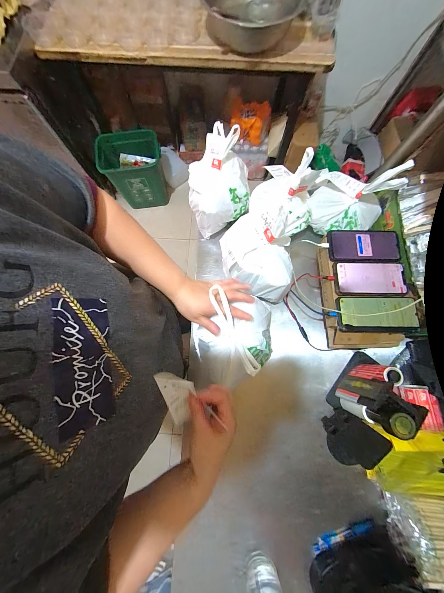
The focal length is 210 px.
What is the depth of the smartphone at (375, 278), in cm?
48.5
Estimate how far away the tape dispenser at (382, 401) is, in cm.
45.1
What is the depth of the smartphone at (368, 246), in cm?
50.2
